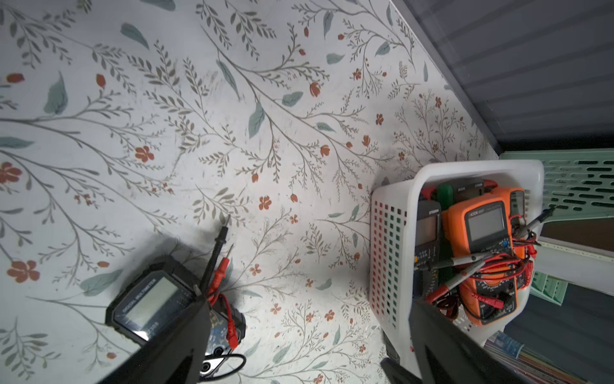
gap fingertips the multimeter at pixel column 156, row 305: 181 mm
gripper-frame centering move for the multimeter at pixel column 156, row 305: 140 mm to the left, then 90 mm down
